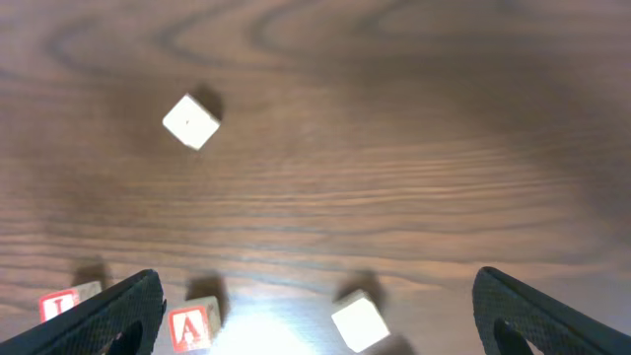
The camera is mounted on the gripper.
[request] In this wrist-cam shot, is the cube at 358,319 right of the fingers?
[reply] yep
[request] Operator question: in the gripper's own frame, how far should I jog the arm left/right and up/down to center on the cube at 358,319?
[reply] right by 3.5 centimeters, then down by 13.5 centimeters
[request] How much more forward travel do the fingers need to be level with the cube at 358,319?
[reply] 10.9 centimeters
